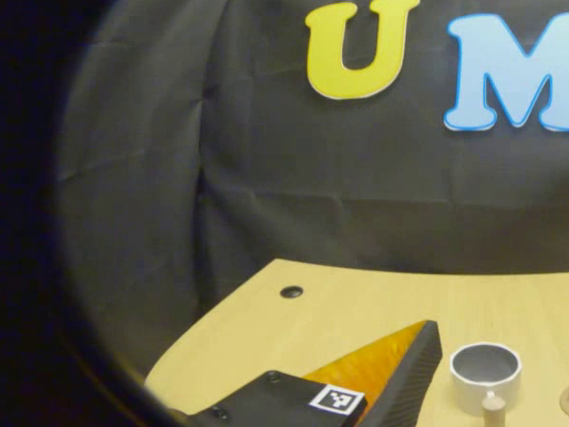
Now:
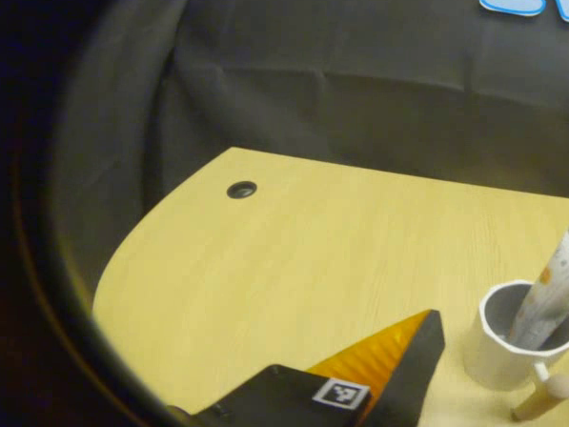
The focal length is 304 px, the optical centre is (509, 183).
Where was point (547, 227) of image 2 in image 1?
[537, 301]
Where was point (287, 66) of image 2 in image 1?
[309, 193]
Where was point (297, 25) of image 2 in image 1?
[309, 160]
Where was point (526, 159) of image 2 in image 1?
[515, 248]
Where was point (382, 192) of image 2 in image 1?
[400, 289]
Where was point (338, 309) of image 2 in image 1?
hidden
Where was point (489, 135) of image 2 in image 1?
[479, 234]
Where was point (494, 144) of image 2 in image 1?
[484, 240]
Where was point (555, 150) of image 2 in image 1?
[537, 236]
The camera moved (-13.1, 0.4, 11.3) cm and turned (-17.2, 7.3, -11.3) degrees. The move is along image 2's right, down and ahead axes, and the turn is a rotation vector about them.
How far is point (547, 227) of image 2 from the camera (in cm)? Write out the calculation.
Match in image 1: (537, 301)
Lens distortion: too large to triangulate
Estimated depth ~ 56.1 cm
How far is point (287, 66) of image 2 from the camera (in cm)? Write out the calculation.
Match in image 1: (309, 193)
Lens distortion: too large to triangulate
Estimated depth ~ 47.6 cm
